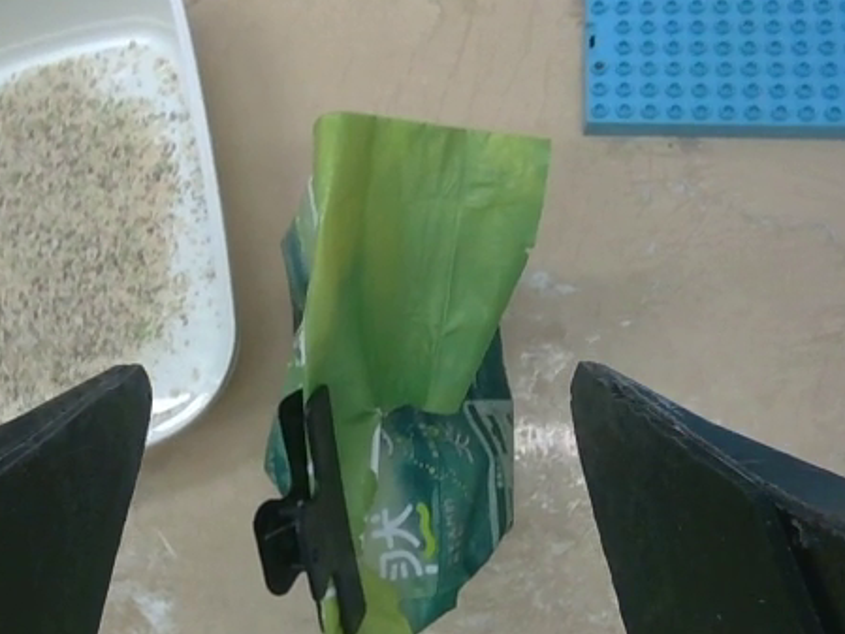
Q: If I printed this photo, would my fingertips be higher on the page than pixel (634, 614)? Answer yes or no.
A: yes
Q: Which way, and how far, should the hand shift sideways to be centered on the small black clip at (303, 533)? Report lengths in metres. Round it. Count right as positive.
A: -0.02
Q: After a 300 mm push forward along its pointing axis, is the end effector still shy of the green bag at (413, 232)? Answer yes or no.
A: no
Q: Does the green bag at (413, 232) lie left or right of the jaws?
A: right
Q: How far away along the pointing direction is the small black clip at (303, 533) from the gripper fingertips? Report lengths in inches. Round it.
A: 1
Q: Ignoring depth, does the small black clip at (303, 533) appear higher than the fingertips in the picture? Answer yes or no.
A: no
